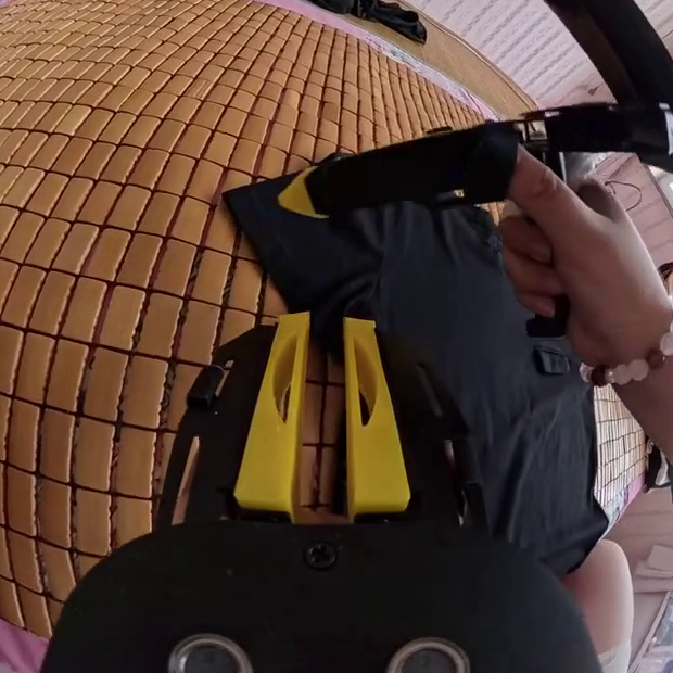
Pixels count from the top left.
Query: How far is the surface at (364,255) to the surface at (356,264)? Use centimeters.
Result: 1.5 centimeters.
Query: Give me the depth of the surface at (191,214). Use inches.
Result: 8.8 inches.
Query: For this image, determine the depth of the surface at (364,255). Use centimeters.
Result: 29.1 centimeters.
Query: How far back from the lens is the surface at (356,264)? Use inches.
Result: 11.2 inches.
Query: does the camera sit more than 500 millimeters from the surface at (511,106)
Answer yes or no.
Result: Yes.
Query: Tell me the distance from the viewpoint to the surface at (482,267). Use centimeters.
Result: 39.0 centimeters.
